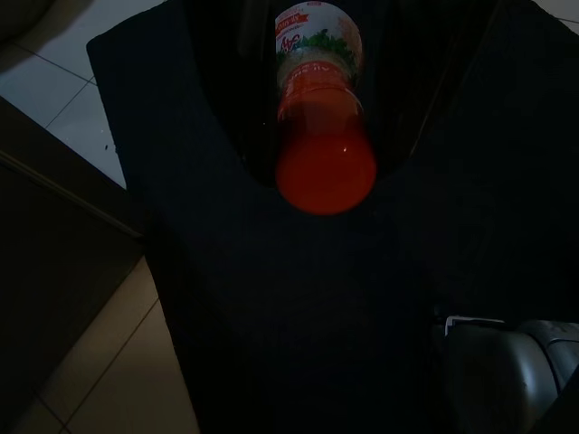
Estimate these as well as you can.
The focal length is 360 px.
Question: What's the distance from my viewpoint to the orange-red bottle at (325, 153) (cm)? Leave out the unit.
Answer: 7.8

Question: Work out how far the surface at (355, 114) is from the camera's viewpoint. (Unit: cm) Leave out the unit.
Answer: 8.5

Question: Quick check: how far is the surface at (374, 169) from the orange-red bottle at (325, 153) (cm)? Leave out the unit.
Answer: 1.2

